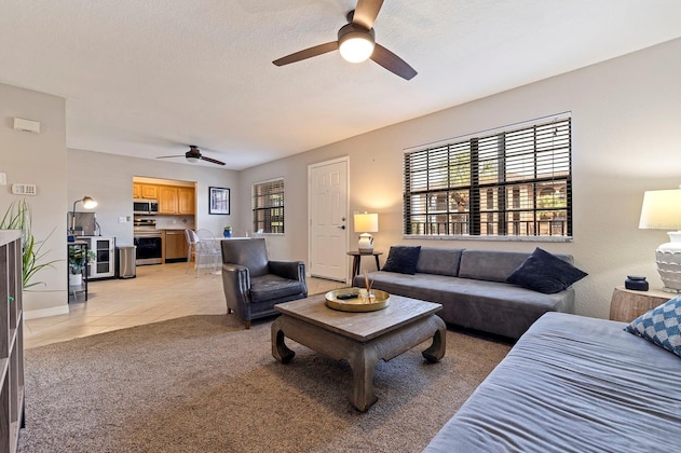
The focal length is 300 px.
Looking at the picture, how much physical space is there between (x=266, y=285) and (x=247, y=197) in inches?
201

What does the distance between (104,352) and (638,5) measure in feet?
15.2

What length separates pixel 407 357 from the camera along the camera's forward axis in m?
2.27

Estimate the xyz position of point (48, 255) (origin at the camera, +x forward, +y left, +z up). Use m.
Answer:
(3.40, 3.30, -0.32)

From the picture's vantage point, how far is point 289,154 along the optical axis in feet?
20.7

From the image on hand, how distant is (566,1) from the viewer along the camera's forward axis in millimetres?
2044

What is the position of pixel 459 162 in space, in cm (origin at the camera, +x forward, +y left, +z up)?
(382, -150, 81)

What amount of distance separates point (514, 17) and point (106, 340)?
4143 mm

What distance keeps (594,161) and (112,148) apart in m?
7.34

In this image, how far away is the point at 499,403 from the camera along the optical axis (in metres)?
0.95

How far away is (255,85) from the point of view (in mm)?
3234

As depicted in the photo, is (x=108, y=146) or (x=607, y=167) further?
(x=108, y=146)

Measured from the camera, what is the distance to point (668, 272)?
7.03ft

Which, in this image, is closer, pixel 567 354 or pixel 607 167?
pixel 567 354

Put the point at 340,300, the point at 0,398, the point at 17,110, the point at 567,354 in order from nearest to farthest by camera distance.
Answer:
the point at 0,398, the point at 567,354, the point at 340,300, the point at 17,110

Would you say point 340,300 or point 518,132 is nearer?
point 340,300

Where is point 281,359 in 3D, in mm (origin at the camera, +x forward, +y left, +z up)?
(2158, 425, -955)

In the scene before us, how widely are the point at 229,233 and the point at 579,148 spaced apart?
18.3 ft

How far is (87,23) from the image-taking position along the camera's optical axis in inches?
88.2

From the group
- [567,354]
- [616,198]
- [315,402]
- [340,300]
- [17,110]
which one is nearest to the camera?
[567,354]

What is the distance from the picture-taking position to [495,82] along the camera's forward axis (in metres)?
3.17

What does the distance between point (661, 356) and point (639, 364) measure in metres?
0.14

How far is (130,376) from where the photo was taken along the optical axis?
1.98 meters
